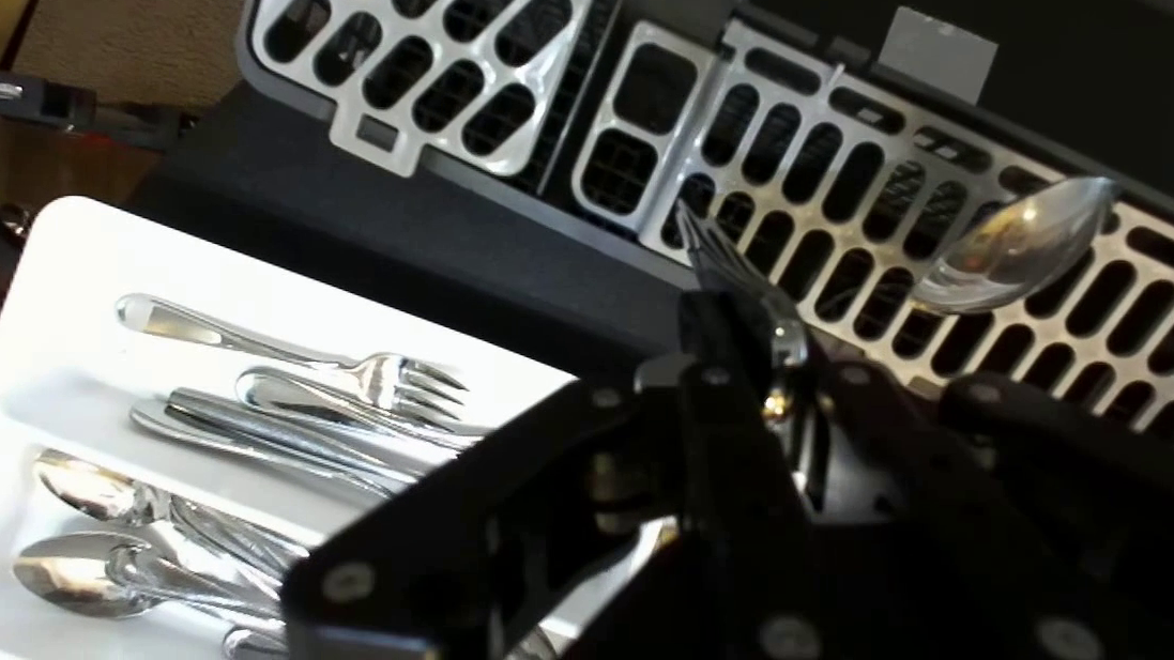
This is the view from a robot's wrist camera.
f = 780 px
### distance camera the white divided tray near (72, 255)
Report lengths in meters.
0.326 meters

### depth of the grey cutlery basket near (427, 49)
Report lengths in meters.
0.222 meters

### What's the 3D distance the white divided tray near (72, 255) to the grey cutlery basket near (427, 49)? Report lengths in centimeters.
20.8 centimeters

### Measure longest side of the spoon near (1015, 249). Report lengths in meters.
0.054 meters

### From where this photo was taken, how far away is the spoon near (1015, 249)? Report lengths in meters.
0.171 meters

